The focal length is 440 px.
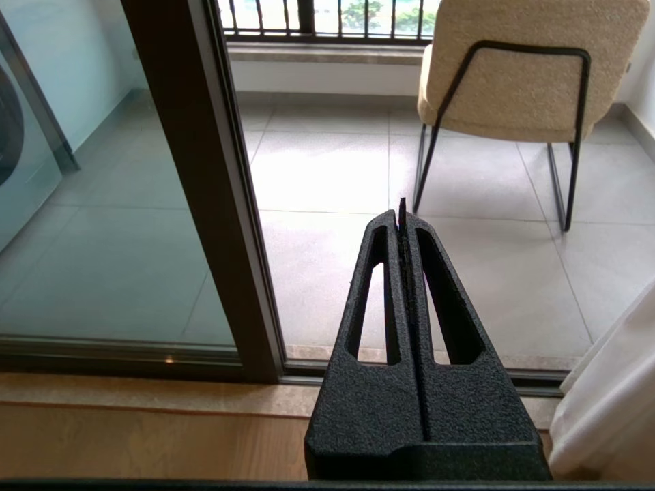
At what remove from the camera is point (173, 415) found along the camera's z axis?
1.163 meters

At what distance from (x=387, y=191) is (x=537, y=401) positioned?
1.010 metres

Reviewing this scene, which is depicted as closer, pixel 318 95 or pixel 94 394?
pixel 94 394

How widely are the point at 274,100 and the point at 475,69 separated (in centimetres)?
138.9

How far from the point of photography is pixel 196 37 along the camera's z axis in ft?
1.921

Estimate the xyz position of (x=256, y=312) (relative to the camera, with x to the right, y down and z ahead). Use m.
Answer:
(-0.156, 0.149, 0.987)

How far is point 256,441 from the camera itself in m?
1.108

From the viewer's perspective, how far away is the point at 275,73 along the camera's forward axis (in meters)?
2.369

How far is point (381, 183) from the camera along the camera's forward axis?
1.878 meters

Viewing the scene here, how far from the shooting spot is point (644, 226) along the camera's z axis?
5.184ft

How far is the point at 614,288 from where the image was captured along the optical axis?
1380 millimetres

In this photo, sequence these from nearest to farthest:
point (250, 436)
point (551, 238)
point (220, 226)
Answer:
point (220, 226)
point (250, 436)
point (551, 238)

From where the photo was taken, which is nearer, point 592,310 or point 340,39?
point 592,310

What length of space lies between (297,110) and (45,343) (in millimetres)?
1600

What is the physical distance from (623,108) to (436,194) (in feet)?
3.904

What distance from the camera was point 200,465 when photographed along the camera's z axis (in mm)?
1077

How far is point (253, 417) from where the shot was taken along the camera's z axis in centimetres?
115.0

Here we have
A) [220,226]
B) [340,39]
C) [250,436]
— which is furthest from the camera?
[340,39]

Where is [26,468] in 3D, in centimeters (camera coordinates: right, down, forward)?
(-71.8, 53.4, 109.1)

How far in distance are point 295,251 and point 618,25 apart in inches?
45.92

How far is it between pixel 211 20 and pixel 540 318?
1.198m

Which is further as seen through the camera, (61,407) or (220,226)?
(61,407)

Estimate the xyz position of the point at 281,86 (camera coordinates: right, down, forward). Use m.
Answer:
(-0.246, -0.850, 2.412)
